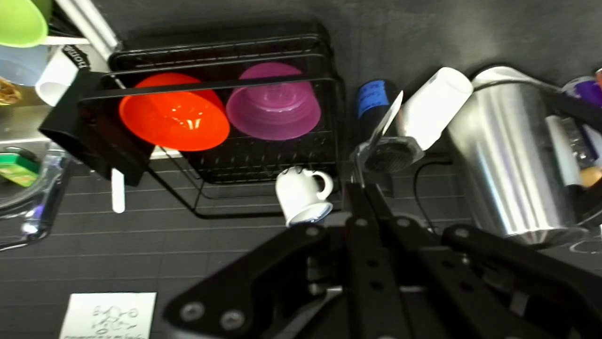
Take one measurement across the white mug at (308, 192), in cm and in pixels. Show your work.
Real size ≈ 10.1 cm
Edges: (278, 198), (332, 189)
Size in pixels = √((332 - 278)² + (198 - 189)²) = 55 px
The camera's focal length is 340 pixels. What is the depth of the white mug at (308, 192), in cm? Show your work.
Distance from the camera = focal length · real size / size in pixels = 340 · 10.1 / 55 = 62.4 cm
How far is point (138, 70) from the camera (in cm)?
41.9
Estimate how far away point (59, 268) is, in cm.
71.8
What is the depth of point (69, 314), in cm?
68.2
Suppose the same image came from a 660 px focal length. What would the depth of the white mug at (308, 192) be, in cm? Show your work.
Distance from the camera = focal length · real size / size in pixels = 660 · 10.1 / 55 = 121.2 cm
